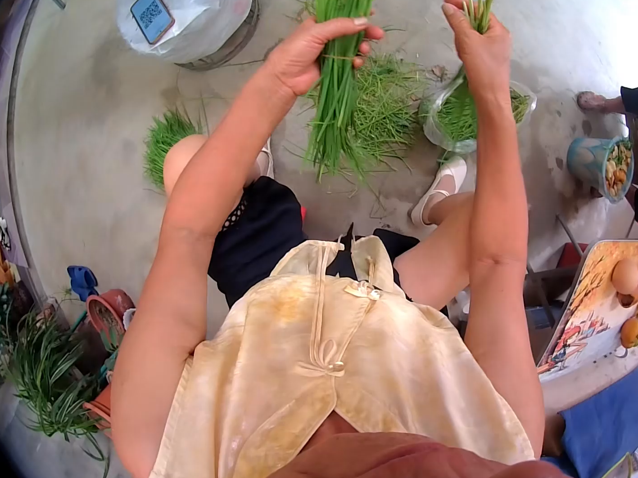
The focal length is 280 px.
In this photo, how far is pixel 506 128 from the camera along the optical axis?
231mm

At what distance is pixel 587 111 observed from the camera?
22.94 inches

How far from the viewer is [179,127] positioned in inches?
29.40

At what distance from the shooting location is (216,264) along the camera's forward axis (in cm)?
40.6

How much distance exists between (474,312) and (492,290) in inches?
1.36

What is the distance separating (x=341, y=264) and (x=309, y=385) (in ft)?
0.965

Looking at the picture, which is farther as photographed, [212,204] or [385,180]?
[385,180]

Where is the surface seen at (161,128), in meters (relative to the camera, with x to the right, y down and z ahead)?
(-0.526, -0.341, 0.744)

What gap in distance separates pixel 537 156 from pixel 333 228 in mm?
782

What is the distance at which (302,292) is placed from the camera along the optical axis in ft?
1.024

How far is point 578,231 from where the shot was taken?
0.792 metres

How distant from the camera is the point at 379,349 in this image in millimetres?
237

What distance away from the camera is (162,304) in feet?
0.763

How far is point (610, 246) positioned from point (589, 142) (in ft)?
1.787

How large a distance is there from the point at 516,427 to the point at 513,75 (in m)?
0.941

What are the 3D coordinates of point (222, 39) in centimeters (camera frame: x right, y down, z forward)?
(-26.7, -48.8, 53.5)

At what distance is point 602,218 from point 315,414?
1.406 m

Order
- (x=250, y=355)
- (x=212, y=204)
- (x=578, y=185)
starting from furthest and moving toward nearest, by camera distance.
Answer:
(x=578, y=185)
(x=212, y=204)
(x=250, y=355)

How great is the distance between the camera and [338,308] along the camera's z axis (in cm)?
28.5

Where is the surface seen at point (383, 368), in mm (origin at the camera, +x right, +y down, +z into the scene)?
(52, 113, 216)

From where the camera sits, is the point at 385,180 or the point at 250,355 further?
the point at 385,180

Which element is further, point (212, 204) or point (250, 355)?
point (212, 204)

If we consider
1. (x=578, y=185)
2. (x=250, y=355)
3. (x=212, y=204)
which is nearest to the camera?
(x=250, y=355)
